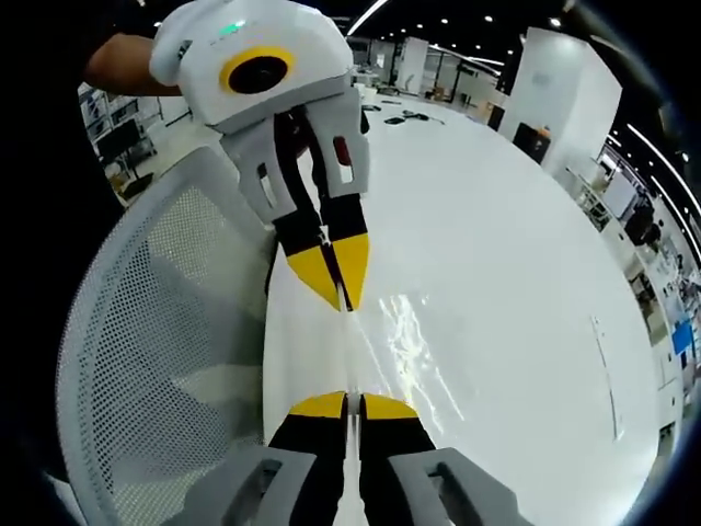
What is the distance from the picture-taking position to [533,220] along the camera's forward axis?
446mm

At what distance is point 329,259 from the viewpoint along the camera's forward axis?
142 millimetres

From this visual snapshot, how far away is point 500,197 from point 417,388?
52.1 centimetres

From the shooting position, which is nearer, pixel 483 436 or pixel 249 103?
pixel 249 103

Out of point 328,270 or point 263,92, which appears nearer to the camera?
point 263,92

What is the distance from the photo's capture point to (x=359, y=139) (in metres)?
0.11

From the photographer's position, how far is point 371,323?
0.822ft

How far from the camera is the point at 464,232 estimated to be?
0.36 metres

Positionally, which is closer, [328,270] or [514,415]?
[328,270]

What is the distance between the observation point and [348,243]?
0.448ft

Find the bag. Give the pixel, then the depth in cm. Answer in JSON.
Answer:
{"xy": [378, 330], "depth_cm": 24.7}

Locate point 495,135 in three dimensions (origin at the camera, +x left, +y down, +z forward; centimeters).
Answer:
(-92.6, -94.0, 104.1)

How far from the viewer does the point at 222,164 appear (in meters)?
0.24

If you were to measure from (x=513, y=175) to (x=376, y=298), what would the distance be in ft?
2.48

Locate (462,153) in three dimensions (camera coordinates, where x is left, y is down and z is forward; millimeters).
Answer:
(-371, -426, 618)

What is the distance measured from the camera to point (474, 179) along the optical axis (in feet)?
1.67

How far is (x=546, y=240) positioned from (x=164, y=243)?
701 mm

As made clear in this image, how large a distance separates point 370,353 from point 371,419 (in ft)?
0.49
